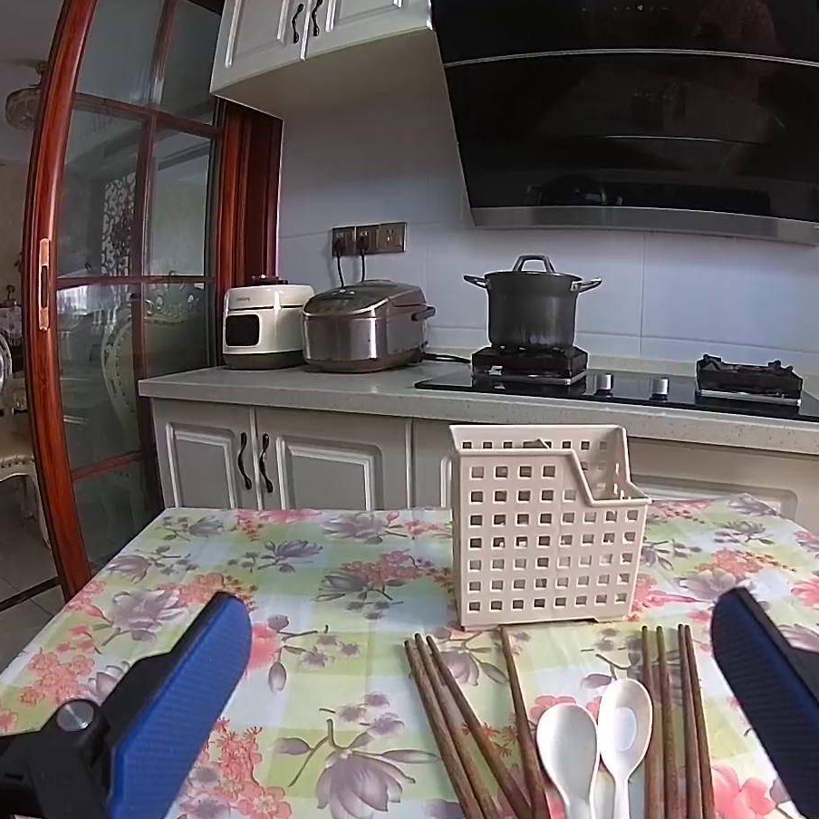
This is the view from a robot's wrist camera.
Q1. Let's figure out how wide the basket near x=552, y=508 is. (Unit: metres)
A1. about 0.145 m

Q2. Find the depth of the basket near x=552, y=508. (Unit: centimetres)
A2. about 40.1 cm

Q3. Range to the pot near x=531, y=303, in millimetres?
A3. about 1107 mm

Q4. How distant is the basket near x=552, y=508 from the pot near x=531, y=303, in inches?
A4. about 30.7 in

